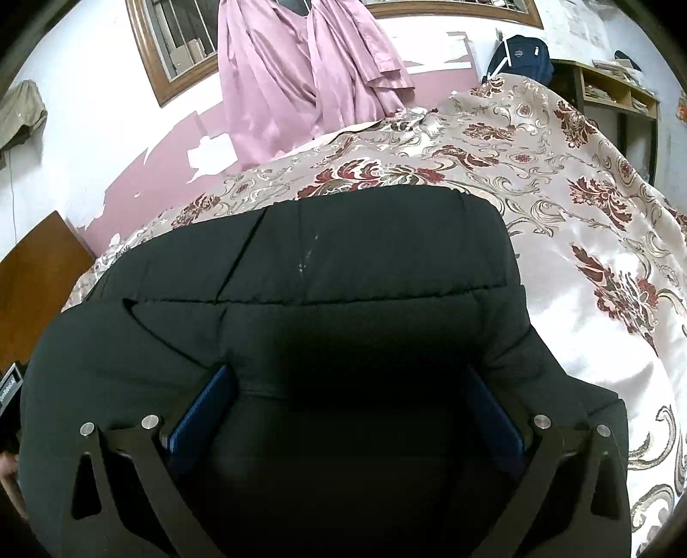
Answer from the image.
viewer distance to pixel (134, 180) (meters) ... 0.824
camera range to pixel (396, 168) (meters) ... 0.247
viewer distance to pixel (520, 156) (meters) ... 0.423
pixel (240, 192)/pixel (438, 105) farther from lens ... pixel (438, 105)
